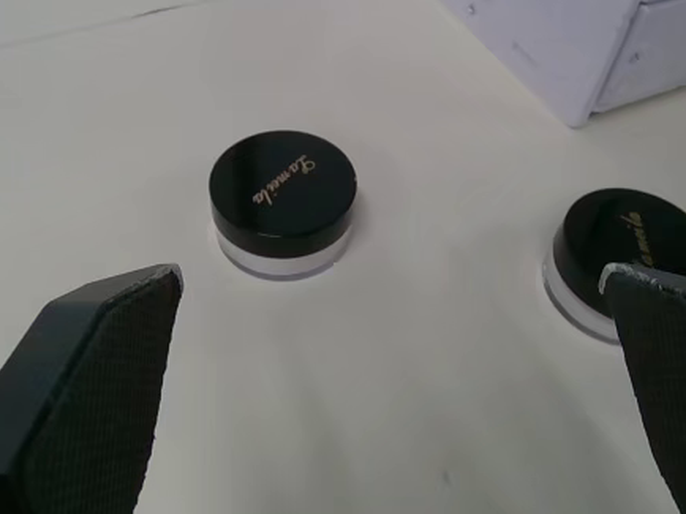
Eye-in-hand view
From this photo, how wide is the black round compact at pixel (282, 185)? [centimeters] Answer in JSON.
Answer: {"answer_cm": 4.8}
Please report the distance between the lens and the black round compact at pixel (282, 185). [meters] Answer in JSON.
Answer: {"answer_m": 0.220}
